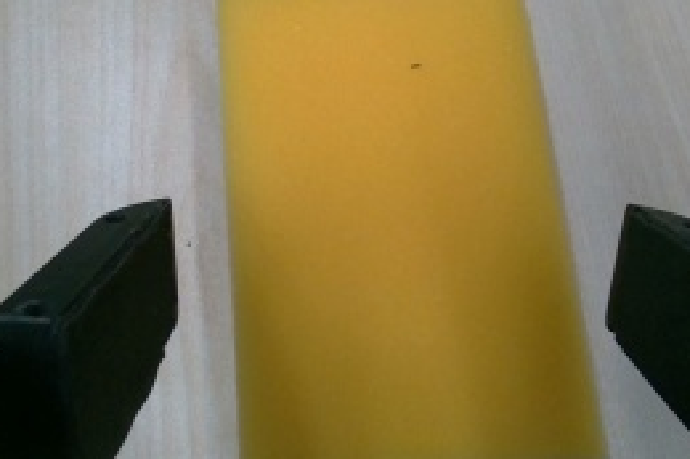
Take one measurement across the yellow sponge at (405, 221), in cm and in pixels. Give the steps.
True size ~ 6.7 cm
Opposite edges: (233, 236), (561, 209)
Size in pixels = sqrt((561 - 233)**2 + (236 - 209)**2) = 329 px
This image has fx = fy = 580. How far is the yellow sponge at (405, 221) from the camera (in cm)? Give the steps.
Distance = focal length * true size / size in pixels = 580 * 6.7 / 329 = 11.8 cm
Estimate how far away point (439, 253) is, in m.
0.12
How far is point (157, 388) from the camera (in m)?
0.14
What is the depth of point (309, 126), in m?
0.12
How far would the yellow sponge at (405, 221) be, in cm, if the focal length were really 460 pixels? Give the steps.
Distance = focal length * true size / size in pixels = 460 * 6.7 / 329 = 9.4 cm
